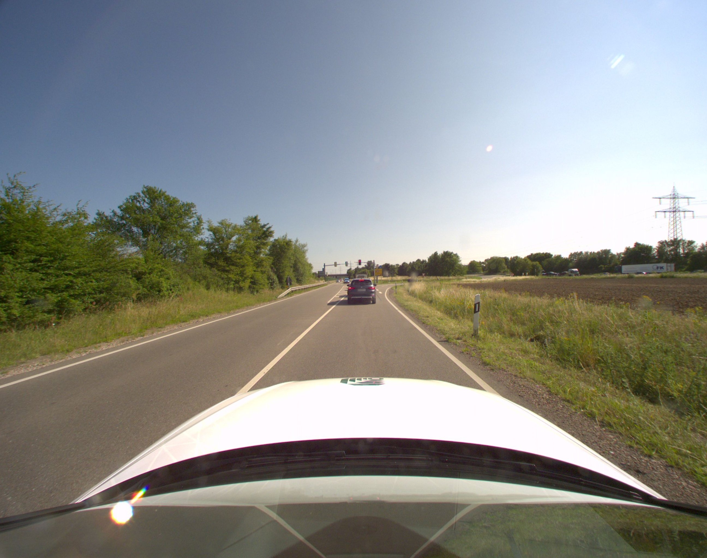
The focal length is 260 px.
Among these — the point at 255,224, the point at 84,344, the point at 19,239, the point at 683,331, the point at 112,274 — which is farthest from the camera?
the point at 255,224

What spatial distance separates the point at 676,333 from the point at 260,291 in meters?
25.4

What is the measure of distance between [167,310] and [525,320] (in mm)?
12823

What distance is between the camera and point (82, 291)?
816cm

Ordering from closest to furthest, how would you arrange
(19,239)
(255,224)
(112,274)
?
(19,239), (112,274), (255,224)

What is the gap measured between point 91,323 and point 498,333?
1266cm

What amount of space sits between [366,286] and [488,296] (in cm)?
669

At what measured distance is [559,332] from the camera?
21.1 feet

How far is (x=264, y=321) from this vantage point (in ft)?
31.9

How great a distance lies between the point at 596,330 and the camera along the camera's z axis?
6.19 metres

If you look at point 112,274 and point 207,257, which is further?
point 207,257

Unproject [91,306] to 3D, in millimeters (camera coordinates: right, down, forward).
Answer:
(-8933, 974, 8853)

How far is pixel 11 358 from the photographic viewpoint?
5368mm

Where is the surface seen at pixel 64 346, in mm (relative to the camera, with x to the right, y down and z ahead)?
(-7007, 1638, 6303)

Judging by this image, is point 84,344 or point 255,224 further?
point 255,224

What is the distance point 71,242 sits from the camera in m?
8.62

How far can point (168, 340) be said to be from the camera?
273 inches

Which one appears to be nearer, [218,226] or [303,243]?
[218,226]

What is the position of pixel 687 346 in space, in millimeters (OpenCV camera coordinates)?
(5489, 1131, 4412)

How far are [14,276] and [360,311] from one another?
10.9m

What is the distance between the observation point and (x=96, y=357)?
537 cm

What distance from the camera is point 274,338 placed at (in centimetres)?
682

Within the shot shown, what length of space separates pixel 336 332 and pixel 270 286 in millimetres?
23889
